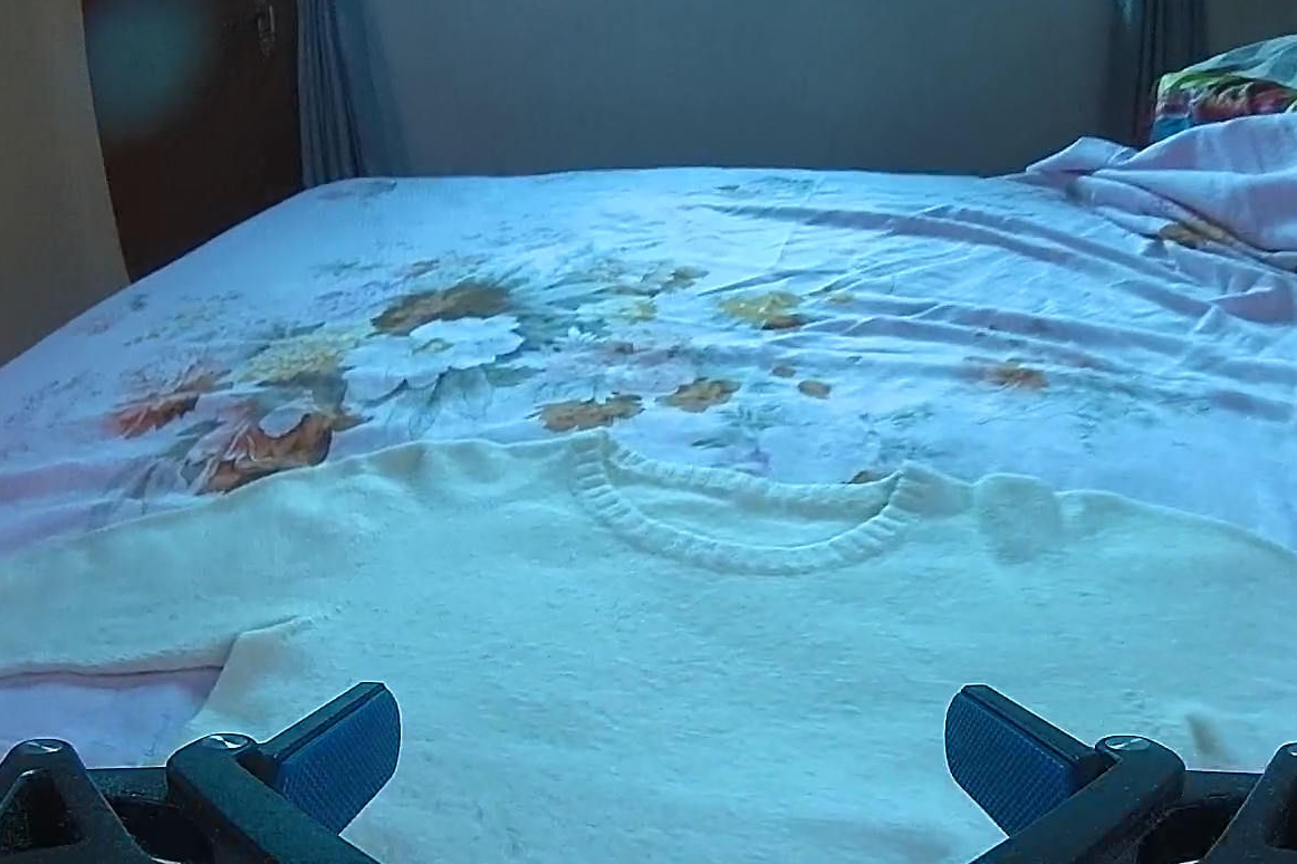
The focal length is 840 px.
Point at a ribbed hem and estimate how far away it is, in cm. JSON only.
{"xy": [604, 462], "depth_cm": 41.9}
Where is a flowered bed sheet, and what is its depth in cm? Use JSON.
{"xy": [1162, 326], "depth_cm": 57.0}
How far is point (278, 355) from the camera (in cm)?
61.0
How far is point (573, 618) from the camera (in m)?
0.329
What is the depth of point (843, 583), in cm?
34.3
